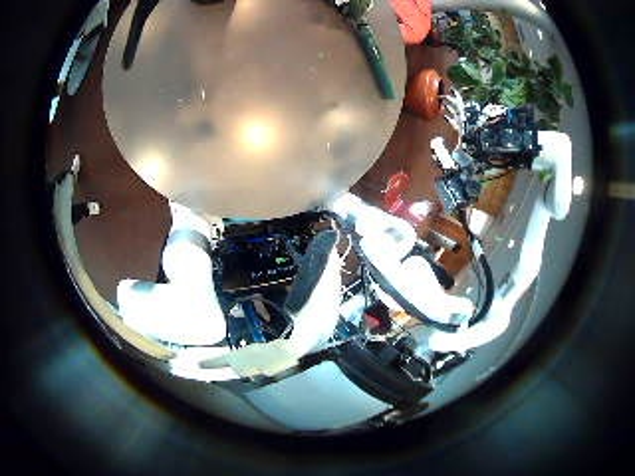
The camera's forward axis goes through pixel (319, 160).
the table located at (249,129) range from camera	27cm
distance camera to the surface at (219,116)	24cm
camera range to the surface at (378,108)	45cm
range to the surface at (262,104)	27cm
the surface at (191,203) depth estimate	24cm
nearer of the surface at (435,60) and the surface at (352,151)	The surface at (352,151)
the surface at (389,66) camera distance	44cm
